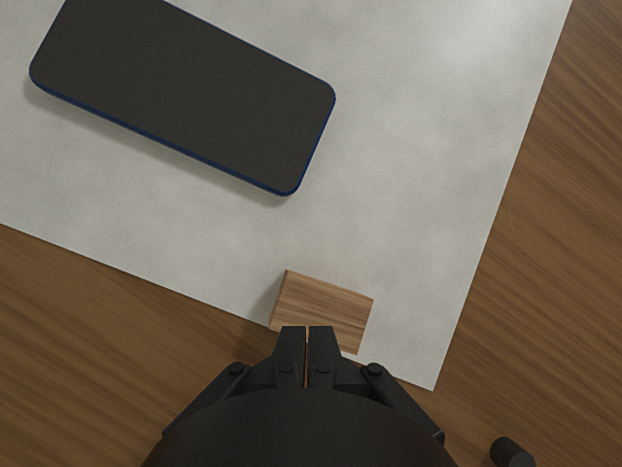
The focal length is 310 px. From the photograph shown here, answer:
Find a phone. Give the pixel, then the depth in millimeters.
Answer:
[187,88], 166 millimeters

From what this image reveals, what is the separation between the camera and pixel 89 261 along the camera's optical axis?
0.537 feet

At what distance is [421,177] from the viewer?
19.4 cm

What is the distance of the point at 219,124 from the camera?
16.8cm

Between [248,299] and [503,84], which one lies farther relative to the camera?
[503,84]

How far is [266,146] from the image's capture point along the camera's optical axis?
17.2cm

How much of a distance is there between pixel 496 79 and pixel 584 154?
3.24 inches

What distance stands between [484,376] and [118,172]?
247mm

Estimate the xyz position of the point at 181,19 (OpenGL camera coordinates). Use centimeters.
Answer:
(-7.0, 11.5, -16.8)

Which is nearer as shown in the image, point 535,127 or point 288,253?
point 288,253

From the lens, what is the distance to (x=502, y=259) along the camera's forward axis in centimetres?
20.1

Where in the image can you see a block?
(321, 308)

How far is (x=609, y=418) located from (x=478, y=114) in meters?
0.221

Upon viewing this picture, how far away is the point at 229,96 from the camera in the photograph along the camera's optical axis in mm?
170

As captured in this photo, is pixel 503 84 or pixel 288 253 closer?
pixel 288 253

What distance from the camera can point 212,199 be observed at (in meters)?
0.174

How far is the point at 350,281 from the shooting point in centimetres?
18.4

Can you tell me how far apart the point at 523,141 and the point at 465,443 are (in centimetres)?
19.7

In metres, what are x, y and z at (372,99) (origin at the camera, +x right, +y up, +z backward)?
(0.038, 0.082, -0.191)

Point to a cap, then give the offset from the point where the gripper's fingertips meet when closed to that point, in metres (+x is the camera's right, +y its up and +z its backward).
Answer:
(509, 454), offset (0.118, -0.087, -0.059)
